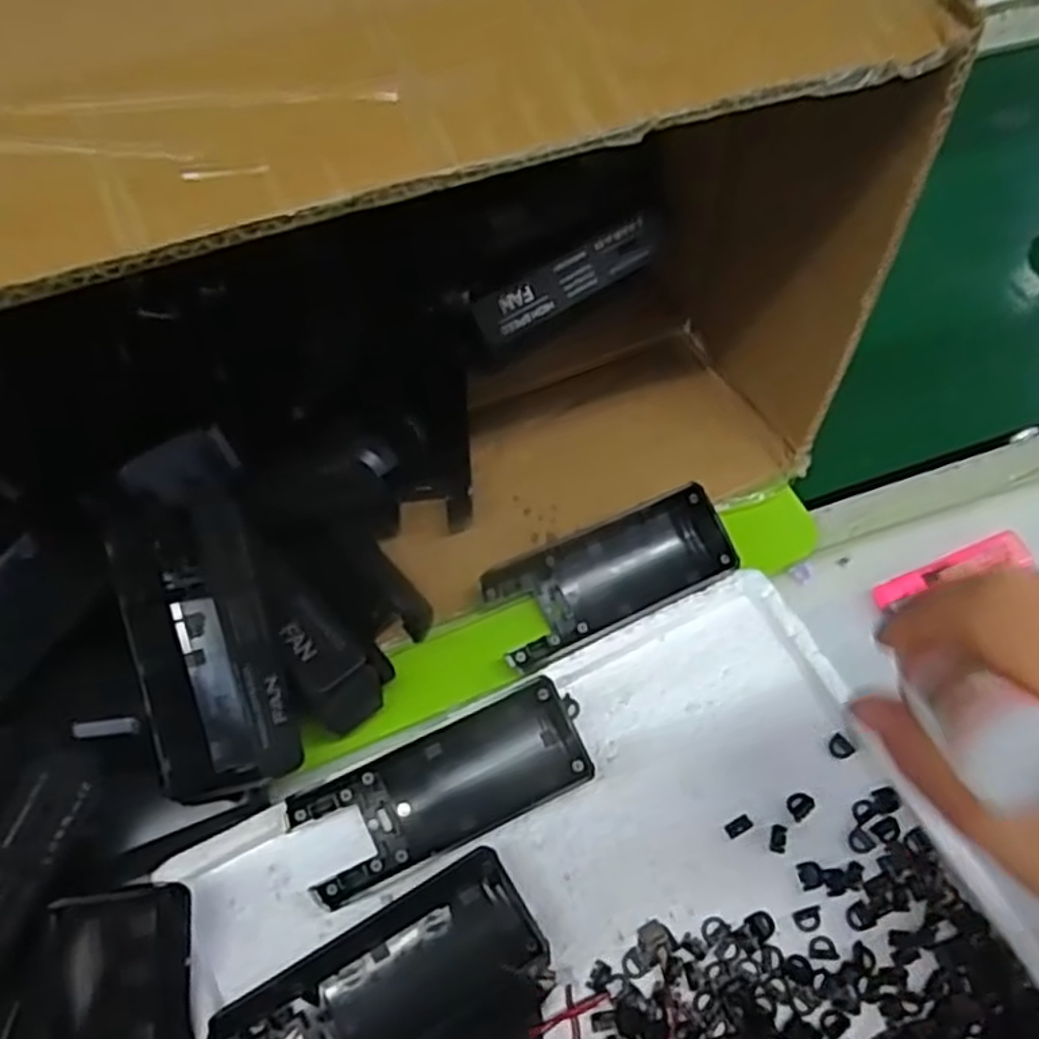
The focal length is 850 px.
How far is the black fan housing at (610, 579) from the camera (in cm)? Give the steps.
Edge pixels: (507, 654), (738, 554)
Actual span ≈ 10.9 cm
Apparent span = √((738 − 507)² + (654 − 554)²) = 252 px
Distance from the camera = focal length × actual span / apparent span = 850 × 10.9 / 252 = 36.8 cm
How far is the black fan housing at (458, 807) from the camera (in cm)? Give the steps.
Edge pixels: (314, 887), (587, 754)
Actual span ≈ 11.6 cm
Apparent span = √((587 − 314)² + (887 − 754)²) = 304 px
Distance from the camera = focal length × actual span / apparent span = 850 × 11.6 / 304 = 32.4 cm
